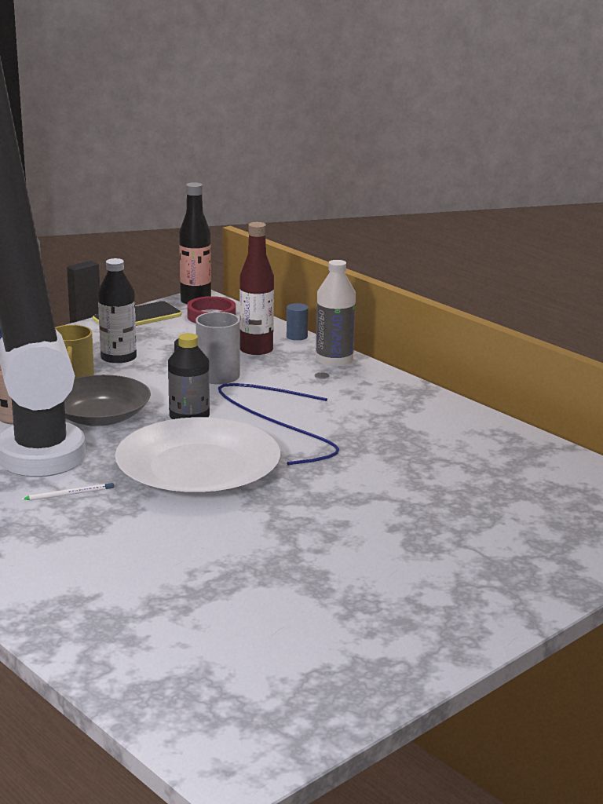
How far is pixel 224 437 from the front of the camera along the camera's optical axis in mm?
2087

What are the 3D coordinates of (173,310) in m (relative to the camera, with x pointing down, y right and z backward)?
(-0.174, -0.242, -2.580)

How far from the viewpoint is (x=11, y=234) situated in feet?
6.05

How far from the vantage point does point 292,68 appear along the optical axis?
559.8 centimetres

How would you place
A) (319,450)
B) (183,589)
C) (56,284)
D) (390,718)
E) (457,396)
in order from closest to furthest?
(390,718)
(183,589)
(319,450)
(457,396)
(56,284)

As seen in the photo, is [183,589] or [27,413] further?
[27,413]

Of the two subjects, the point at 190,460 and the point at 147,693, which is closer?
the point at 147,693

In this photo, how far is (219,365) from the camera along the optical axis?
227.8 cm

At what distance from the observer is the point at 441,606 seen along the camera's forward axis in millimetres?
1691

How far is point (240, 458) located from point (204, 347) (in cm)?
30.3

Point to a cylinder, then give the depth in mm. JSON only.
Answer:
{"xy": [297, 321], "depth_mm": 2461}

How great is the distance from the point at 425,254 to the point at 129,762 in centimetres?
422.9

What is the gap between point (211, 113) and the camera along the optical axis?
5588mm

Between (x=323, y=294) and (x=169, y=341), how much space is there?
313 millimetres

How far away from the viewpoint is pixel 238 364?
230.5cm

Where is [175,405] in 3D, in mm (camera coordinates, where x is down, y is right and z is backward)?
(6, -199, -2148)

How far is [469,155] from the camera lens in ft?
19.56

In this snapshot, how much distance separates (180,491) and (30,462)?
0.24 metres
